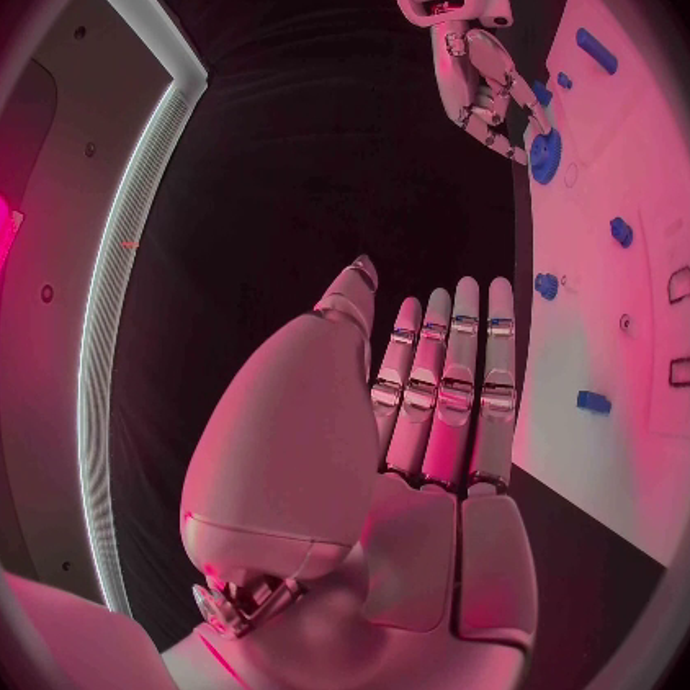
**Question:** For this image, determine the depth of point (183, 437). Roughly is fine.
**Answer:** About 69 centimetres from the camera.

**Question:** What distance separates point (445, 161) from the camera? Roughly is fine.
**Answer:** Depth: 56 centimetres.

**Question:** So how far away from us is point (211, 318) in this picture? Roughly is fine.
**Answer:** Its depth is about 70 centimetres.

